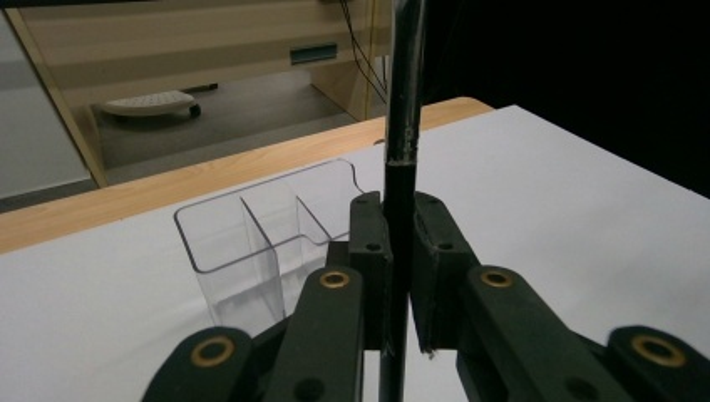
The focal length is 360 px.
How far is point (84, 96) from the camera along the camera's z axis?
1.17 m

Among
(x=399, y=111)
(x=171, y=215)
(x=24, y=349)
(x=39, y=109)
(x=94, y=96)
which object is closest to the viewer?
(x=399, y=111)

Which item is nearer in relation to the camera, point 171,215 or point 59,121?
point 171,215

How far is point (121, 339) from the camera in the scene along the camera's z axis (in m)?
0.27

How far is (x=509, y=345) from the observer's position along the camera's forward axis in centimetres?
5.4

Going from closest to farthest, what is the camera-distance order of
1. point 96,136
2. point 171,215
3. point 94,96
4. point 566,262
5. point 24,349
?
point 24,349, point 566,262, point 171,215, point 94,96, point 96,136

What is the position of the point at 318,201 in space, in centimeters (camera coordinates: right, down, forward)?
(-2.9, 0.1, 29.1)

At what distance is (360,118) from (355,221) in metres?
1.84

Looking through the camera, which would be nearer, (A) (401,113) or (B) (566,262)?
(A) (401,113)

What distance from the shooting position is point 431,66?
4.968 feet

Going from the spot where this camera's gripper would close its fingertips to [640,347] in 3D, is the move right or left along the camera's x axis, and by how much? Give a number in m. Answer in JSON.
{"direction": "right", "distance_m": 0.035}

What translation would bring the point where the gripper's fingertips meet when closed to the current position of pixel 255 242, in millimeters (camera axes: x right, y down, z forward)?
(-76, 20, 126)

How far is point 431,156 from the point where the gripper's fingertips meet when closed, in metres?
0.38

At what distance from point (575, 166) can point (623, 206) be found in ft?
0.27

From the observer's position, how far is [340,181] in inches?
11.32

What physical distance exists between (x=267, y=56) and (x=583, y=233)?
4.424ft

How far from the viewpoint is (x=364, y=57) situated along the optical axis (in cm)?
165.3

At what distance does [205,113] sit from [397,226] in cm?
199.3

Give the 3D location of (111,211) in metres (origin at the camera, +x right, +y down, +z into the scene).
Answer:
(-0.270, 0.012, 0.398)

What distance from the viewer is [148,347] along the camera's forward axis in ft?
0.86

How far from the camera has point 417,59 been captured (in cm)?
7.5

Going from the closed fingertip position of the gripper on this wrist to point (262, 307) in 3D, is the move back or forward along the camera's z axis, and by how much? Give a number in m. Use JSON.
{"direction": "forward", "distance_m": 0.122}

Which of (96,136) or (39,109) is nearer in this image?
(39,109)

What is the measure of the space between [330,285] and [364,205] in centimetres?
3.3

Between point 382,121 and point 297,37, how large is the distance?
1.03 m

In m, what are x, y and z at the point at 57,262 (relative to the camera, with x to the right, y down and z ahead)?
(-0.262, 0.054, 0.317)

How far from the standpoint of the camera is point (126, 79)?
1206mm
